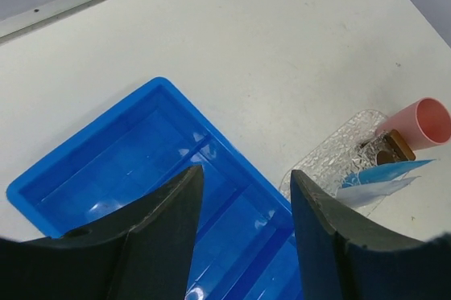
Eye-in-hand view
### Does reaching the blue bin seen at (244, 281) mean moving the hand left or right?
left

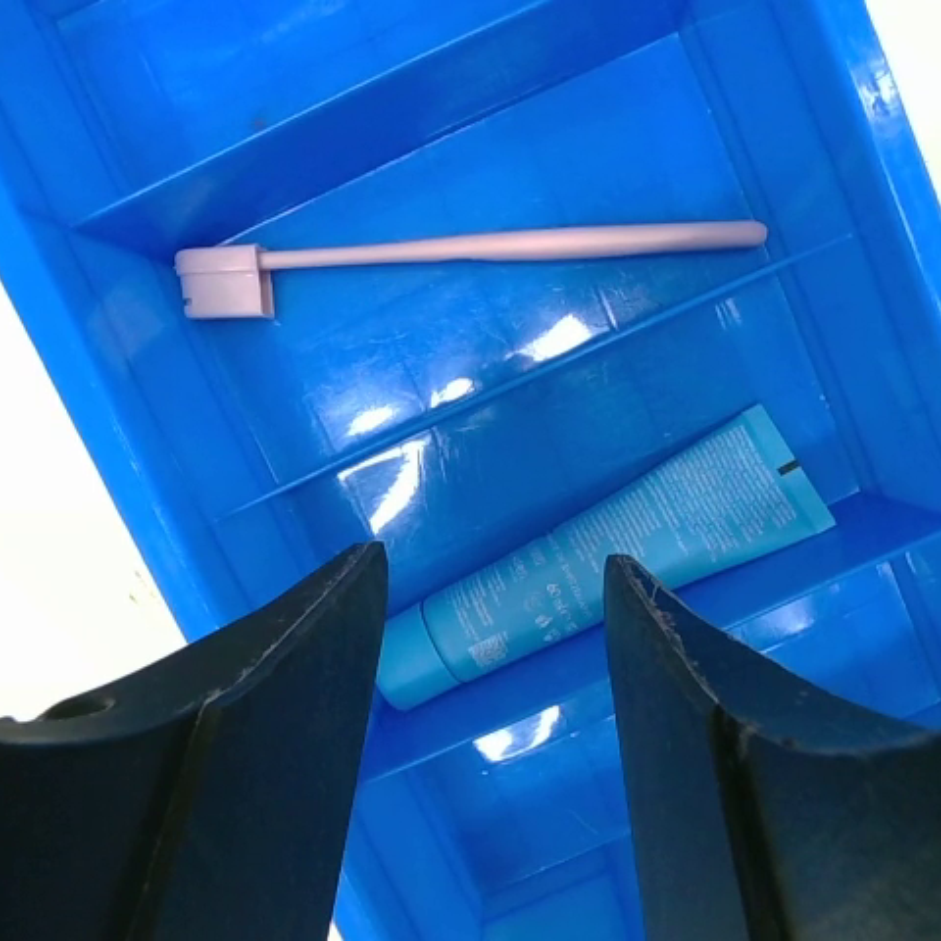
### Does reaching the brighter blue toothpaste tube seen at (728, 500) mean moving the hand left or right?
right

